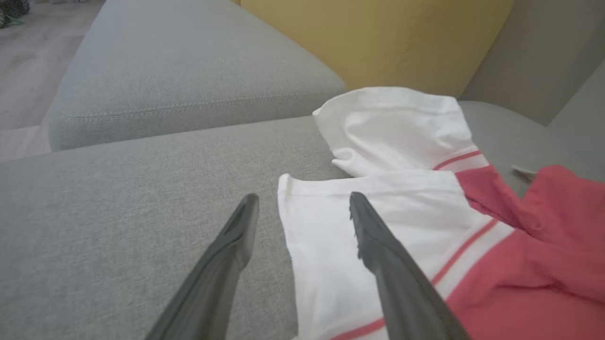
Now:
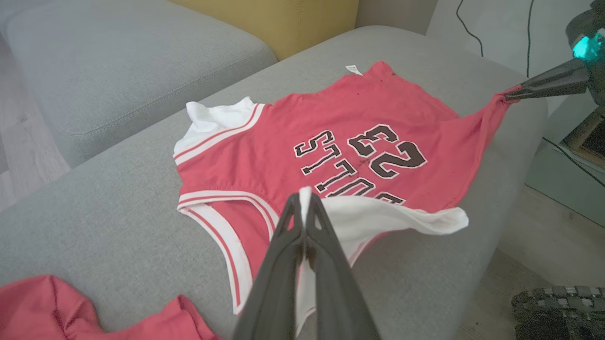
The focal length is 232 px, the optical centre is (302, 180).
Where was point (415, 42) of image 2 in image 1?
[561, 143]
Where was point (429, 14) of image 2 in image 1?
[556, 113]
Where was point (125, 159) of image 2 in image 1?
[47, 183]
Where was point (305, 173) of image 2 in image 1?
out of view
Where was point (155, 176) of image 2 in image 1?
[46, 248]
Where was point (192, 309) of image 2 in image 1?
out of view
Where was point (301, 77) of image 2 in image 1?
hidden
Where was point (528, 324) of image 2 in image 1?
out of view
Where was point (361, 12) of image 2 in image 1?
[472, 85]
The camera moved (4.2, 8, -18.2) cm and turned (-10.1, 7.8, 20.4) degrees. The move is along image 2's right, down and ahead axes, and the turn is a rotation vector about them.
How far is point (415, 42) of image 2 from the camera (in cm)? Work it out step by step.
In image 1: (561, 143)
Lens distortion: too large to triangulate
Depth by eye ~ 57.3 cm
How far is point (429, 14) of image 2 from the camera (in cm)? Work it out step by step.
In image 1: (556, 113)
Lens distortion: too large to triangulate
Depth by eye ~ 82.3 cm
